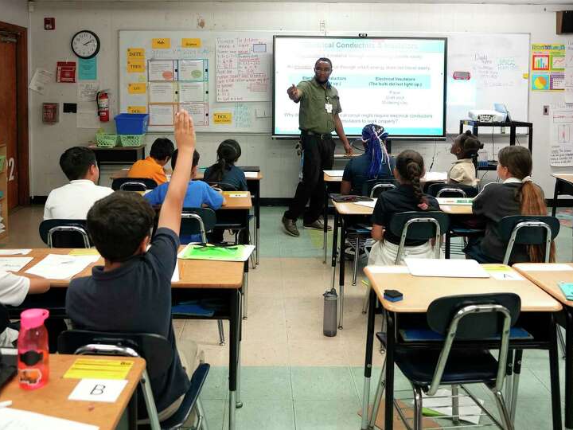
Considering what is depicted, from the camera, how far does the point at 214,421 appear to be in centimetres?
329

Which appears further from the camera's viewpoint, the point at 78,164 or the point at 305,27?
the point at 305,27

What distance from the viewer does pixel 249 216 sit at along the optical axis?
5687 millimetres

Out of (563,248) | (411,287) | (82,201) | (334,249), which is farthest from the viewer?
(563,248)

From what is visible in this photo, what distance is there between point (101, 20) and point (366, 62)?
326 centimetres

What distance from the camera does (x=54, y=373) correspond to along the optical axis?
192 centimetres

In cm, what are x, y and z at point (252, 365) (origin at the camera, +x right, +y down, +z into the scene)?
(-18, 83, 396)

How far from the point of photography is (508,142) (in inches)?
359

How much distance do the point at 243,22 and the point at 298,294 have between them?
4.63 metres

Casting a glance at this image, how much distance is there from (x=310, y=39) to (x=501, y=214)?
5.09 m

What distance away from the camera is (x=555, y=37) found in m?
8.96

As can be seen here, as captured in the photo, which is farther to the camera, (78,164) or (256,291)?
(256,291)

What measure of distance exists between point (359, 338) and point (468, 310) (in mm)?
2056

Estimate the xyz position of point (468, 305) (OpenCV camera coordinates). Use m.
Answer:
(0.62, 0.31, 2.43)

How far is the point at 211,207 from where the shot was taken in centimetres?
487

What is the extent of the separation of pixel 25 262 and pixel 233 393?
110 centimetres

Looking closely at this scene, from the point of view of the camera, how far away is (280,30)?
8844 mm

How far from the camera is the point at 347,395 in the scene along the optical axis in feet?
11.7

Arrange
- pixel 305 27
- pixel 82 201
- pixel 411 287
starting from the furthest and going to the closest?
pixel 305 27
pixel 82 201
pixel 411 287

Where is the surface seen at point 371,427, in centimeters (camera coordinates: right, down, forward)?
(37, 92, 313)

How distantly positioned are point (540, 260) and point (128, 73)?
241 inches

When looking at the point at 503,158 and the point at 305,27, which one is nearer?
the point at 503,158

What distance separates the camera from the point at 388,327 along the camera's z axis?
262cm
